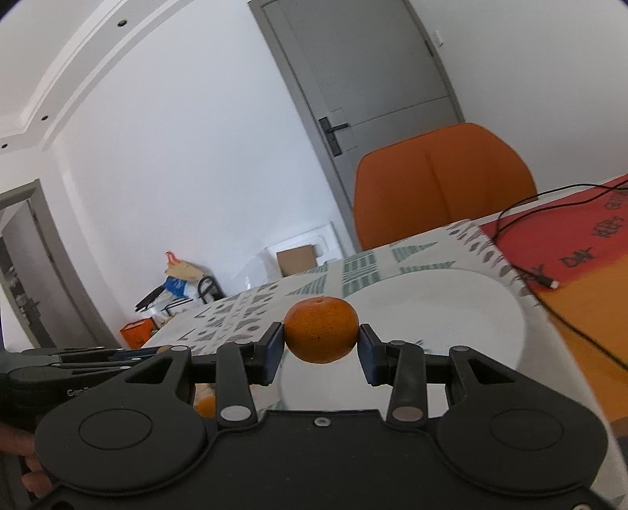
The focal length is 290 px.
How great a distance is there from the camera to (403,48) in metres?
1.283

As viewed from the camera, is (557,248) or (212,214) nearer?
(557,248)

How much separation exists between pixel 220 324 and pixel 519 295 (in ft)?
1.477

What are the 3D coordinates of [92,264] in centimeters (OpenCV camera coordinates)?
(-212.6, 4.5, 208.4)

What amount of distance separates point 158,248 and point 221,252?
0.549m

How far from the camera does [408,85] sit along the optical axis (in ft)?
4.491

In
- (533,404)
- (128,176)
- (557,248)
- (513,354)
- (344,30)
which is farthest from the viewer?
(128,176)

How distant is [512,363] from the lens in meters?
0.145

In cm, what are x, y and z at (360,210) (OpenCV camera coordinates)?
(8.9, -11.7, 68.2)

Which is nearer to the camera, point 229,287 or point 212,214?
point 212,214

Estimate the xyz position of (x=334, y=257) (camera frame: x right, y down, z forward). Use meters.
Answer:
(0.071, -0.013, 1.775)

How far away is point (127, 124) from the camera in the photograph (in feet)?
5.331

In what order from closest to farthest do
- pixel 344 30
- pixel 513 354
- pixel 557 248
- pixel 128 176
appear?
pixel 513 354, pixel 557 248, pixel 344 30, pixel 128 176

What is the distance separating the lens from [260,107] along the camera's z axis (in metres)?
1.522

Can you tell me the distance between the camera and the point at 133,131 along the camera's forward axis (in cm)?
164.2

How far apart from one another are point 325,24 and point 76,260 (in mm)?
2707

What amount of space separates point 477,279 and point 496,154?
0.535 metres

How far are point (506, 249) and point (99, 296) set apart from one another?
115.80 inches

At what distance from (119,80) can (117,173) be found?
0.746 m

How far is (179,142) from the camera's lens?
1653mm

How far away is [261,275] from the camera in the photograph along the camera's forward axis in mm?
1704

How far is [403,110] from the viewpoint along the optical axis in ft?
4.684

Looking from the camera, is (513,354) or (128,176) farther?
(128,176)
